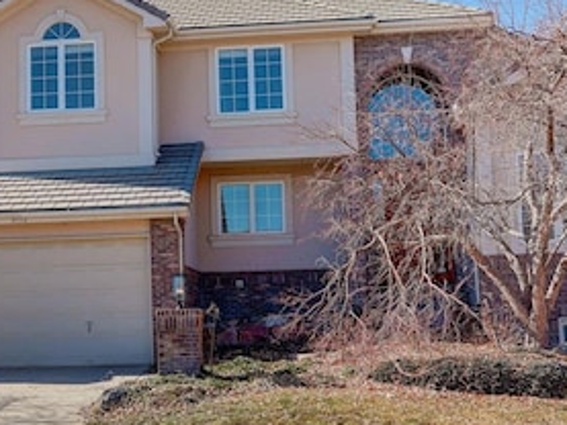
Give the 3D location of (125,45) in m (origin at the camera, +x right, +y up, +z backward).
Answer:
(-3.16, 3.33, -16.31)

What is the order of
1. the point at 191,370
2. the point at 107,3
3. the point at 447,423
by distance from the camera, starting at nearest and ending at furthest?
the point at 447,423, the point at 191,370, the point at 107,3

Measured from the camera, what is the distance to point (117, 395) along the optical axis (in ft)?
34.0

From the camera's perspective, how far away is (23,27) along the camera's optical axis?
16.3 metres

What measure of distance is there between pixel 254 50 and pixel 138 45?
8.81 feet

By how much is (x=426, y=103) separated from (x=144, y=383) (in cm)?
875

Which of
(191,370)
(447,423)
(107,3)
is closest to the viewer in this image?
(447,423)

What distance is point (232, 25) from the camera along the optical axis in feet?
57.1

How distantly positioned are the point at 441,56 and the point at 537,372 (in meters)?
8.47

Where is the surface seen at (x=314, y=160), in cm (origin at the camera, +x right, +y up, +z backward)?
(62, 111, -1774)

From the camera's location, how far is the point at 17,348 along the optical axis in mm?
14523

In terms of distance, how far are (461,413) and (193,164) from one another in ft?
25.8

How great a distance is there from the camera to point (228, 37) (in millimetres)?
17550

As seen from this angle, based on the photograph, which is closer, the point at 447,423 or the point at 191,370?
the point at 447,423

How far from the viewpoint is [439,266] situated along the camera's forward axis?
14.5 metres

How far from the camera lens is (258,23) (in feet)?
57.2

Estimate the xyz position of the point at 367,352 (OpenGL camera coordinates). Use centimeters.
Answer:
(125, -212, -1270)

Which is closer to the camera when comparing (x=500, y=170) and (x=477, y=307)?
(x=500, y=170)

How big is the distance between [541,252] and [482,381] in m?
2.77

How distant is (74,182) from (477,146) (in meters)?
7.24

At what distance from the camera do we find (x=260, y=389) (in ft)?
37.0

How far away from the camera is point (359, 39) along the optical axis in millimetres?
17989
